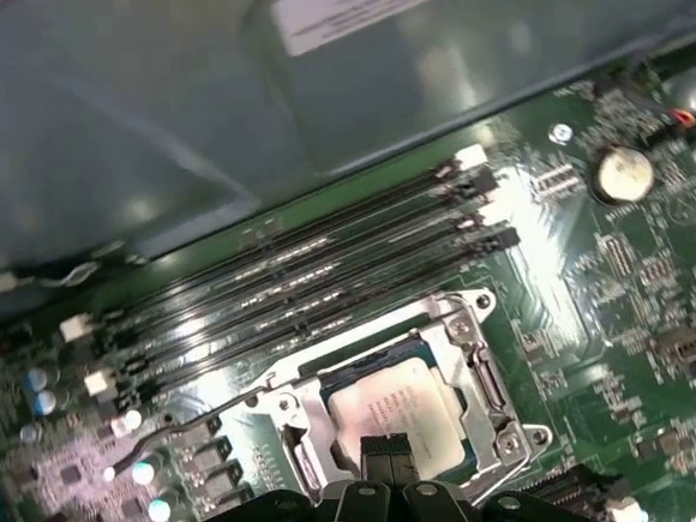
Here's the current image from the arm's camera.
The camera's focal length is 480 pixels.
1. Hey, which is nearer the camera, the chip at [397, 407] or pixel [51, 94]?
pixel [51, 94]
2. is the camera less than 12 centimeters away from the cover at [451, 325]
no
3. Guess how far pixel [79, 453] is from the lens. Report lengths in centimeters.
17.9 centimeters
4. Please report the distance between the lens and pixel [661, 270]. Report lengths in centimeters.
17.6 centimeters
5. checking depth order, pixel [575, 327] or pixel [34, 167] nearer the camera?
pixel [34, 167]
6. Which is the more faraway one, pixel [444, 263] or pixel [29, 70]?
pixel [444, 263]
